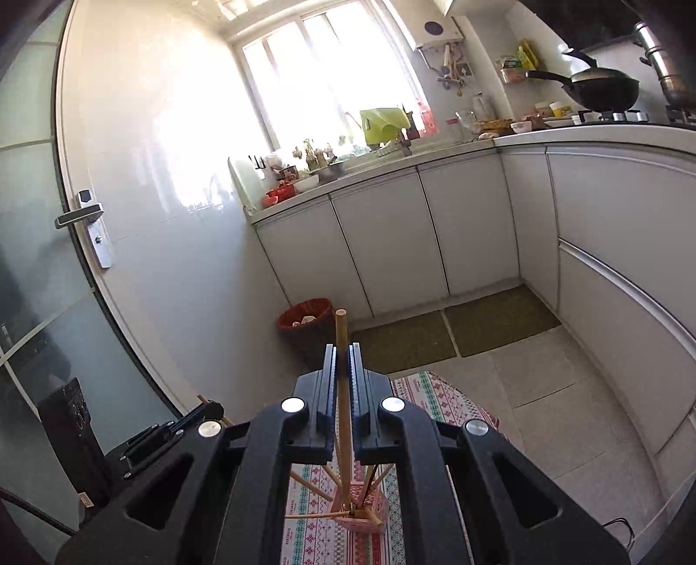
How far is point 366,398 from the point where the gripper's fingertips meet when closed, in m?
0.047

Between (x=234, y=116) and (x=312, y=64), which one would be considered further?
(x=312, y=64)

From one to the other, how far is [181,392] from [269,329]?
66.6cm

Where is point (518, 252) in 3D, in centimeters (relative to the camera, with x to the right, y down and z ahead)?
(87.5, -17.2, 112.6)

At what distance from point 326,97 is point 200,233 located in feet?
4.370

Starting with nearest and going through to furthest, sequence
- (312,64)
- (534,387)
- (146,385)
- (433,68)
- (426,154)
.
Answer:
(146,385)
(534,387)
(426,154)
(433,68)
(312,64)

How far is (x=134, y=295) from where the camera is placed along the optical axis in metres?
0.447

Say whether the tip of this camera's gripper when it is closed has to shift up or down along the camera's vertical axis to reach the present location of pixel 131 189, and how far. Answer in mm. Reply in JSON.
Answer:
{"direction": "up", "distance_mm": 326}

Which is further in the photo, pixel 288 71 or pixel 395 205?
pixel 288 71

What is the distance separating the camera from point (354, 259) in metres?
1.261

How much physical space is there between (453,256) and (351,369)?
48.09 inches

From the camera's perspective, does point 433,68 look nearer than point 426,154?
No

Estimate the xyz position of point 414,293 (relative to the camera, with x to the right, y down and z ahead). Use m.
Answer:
(0.356, 0.030, 1.303)

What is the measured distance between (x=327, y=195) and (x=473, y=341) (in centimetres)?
90.9

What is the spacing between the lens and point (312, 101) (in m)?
1.521

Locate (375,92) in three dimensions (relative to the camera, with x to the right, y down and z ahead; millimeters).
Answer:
(213, -1292, 1429)

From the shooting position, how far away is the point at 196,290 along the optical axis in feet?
2.587

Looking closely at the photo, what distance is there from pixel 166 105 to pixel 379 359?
4.791ft

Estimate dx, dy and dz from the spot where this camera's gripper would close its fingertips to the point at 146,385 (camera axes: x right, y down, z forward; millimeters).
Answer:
(-421, 174, 301)

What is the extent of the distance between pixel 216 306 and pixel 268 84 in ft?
5.487

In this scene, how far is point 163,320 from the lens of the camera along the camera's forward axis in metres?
0.623

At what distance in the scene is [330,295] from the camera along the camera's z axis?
1.361 metres

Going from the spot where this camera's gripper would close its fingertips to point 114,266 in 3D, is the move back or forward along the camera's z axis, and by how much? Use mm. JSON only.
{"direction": "forward", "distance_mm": 276}

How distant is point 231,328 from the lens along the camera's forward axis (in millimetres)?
915

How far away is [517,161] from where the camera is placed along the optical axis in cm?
81.5

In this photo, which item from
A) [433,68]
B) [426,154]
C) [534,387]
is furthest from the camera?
[433,68]

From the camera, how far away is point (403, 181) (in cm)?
107.7
